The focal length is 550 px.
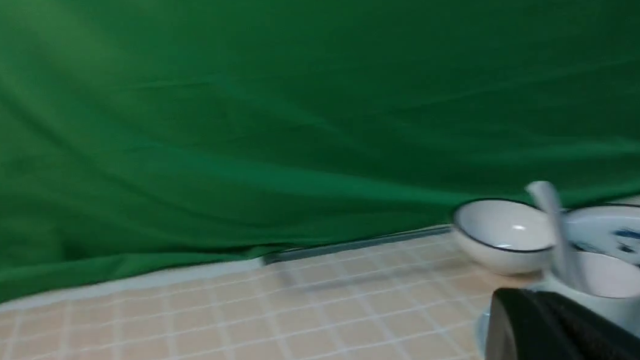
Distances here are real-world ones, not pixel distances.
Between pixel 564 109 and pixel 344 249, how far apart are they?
1.150 ft

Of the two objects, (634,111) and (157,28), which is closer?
(157,28)

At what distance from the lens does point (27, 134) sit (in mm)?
557

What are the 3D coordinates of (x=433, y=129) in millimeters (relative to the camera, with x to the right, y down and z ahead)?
(142, -63, 686)

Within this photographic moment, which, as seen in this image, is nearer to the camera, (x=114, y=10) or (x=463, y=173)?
(x=114, y=10)

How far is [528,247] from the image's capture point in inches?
23.35

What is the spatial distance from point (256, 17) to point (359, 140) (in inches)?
7.33

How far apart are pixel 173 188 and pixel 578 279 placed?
16.37 inches

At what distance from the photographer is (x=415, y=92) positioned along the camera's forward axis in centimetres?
66.5

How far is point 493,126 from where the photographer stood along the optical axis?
0.71 meters

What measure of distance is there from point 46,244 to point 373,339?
369 millimetres

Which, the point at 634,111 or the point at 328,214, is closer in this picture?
the point at 328,214

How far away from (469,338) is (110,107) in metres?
0.42

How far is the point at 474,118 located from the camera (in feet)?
2.29

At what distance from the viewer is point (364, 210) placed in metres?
0.68

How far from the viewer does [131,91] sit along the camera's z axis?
1.876 feet

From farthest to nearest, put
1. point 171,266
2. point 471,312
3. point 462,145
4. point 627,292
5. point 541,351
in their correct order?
point 462,145 > point 171,266 > point 471,312 > point 627,292 > point 541,351

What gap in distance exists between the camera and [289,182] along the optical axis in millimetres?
650

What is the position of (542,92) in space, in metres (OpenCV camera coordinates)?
(0.288, -0.113, 0.712)

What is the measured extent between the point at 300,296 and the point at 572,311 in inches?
19.15

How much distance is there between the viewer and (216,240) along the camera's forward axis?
645mm

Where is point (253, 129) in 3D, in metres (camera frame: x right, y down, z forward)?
(-0.075, -0.058, 0.623)

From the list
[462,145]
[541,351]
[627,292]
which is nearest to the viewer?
[541,351]
